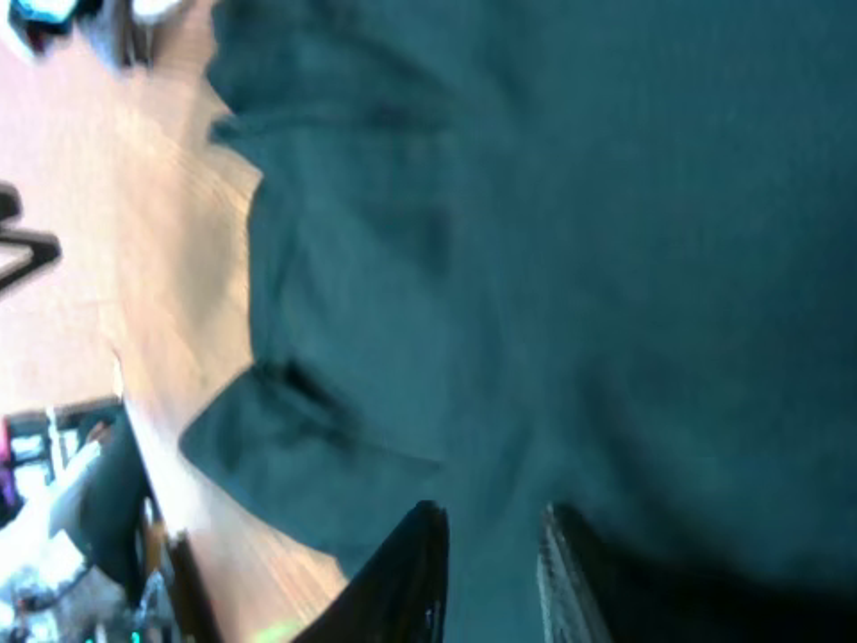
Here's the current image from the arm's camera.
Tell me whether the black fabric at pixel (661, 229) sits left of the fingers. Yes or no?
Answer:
No.
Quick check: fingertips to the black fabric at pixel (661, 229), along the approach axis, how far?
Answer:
~5.0 cm.
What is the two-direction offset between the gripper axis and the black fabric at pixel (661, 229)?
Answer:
Right by 3.7 cm, then up by 3.7 cm.
